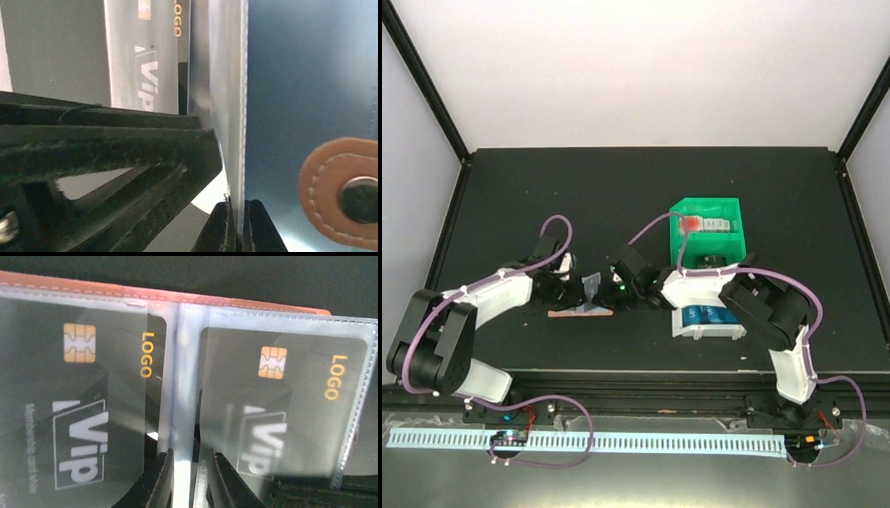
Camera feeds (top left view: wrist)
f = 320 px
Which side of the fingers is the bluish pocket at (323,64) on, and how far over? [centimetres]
right by 2.3 cm
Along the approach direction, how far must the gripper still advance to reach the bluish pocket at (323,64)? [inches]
0.6 in
